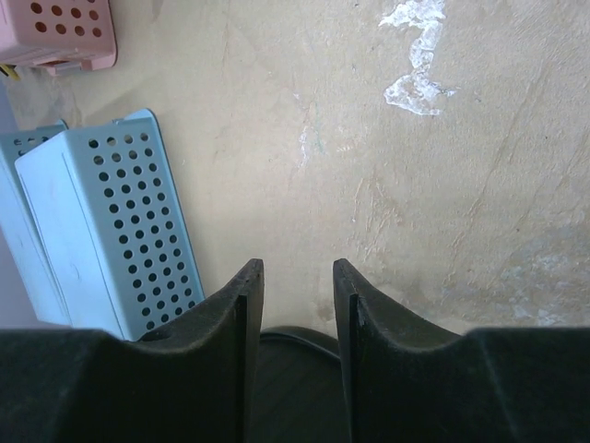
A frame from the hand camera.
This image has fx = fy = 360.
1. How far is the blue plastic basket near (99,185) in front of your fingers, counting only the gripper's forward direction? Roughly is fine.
6 inches
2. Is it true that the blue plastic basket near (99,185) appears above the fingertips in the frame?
Yes
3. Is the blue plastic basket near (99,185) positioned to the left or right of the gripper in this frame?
Left
